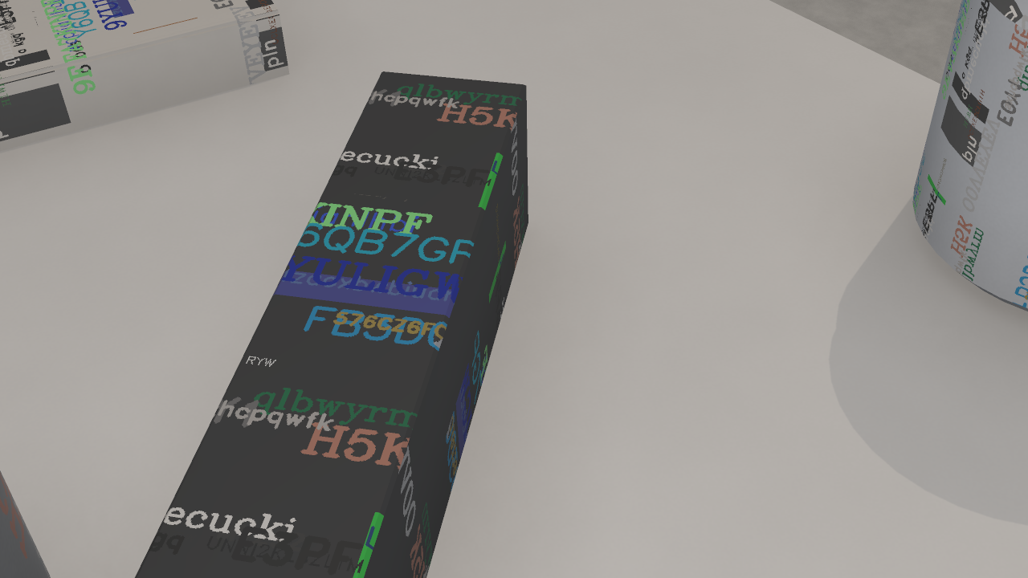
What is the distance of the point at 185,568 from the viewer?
0.209 m

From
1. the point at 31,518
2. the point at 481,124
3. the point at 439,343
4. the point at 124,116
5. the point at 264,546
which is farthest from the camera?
the point at 124,116

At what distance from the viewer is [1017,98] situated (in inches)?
11.10

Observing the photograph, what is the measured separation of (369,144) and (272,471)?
99 mm

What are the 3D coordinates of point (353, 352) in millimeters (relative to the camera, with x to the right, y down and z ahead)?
(-32, 12, 246)

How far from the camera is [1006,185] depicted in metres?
0.295

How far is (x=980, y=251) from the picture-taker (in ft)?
1.018

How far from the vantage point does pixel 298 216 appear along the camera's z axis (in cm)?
35.1

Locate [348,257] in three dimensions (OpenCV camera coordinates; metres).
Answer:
(-0.036, -0.007, 0.266)

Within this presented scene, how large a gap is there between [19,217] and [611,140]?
0.173 meters

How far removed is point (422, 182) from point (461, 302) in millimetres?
36

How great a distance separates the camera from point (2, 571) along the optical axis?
0.696 feet

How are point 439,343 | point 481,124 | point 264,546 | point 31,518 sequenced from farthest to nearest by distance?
1. point 481,124
2. point 31,518
3. point 439,343
4. point 264,546

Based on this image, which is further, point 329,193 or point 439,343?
point 329,193

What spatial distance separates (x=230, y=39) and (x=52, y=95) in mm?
56

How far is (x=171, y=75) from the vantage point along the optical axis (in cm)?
38.6

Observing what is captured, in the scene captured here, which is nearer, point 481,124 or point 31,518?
point 31,518

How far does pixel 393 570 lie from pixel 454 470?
51 mm

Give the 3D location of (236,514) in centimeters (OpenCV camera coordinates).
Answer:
(-4.8, 3.9, 21.7)

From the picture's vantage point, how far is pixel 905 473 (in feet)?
0.919

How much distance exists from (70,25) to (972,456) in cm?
28.9

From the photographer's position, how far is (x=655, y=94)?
39.2 centimetres
